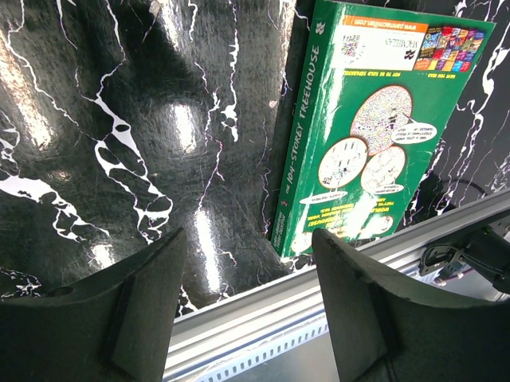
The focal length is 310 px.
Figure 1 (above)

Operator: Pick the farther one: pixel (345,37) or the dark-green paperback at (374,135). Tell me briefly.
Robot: The dark-green paperback at (374,135) is the more distant one.
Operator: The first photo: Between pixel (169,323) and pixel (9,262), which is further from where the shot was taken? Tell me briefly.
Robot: Pixel (9,262) is further.
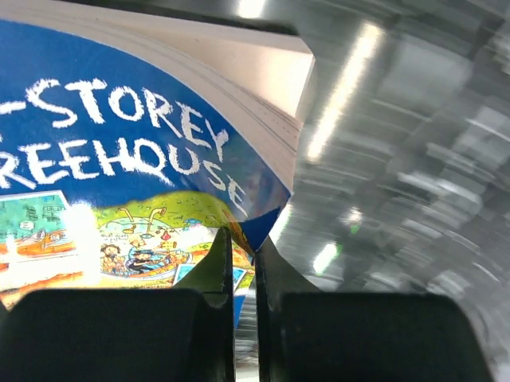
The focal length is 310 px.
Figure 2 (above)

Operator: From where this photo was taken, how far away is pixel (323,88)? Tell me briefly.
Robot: Roughly 133 millimeters from the viewpoint.
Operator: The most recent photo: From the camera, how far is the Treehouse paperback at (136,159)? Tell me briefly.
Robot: 130 millimeters.
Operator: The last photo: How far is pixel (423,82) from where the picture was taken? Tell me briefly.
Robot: It's roughly 140 millimeters from the lens.
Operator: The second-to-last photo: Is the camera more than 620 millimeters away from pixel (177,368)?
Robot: No.
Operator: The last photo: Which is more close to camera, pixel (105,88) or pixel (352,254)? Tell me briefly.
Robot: The closer one is pixel (105,88).
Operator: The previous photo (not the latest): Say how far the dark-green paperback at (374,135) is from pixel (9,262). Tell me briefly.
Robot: They're about 265 millimeters apart.
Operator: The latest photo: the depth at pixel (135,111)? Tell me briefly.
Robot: 118 millimeters, roughly.
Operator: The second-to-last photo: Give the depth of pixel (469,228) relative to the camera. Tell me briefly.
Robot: Roughly 461 millimeters.
